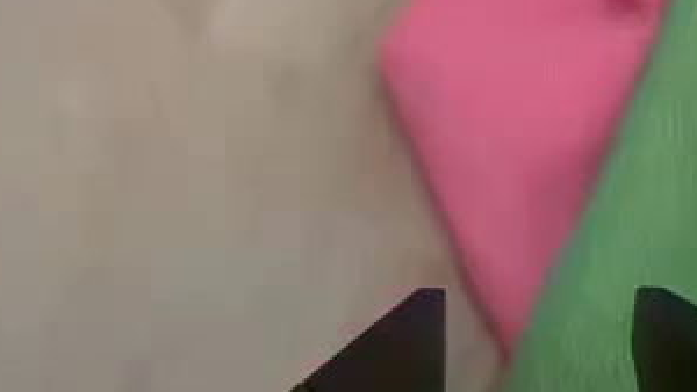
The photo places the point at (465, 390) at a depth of thirteen centimetres.
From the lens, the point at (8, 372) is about twelve centimetres away.
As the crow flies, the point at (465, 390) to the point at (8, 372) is seven centimetres.
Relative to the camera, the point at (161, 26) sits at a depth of sixteen centimetres.
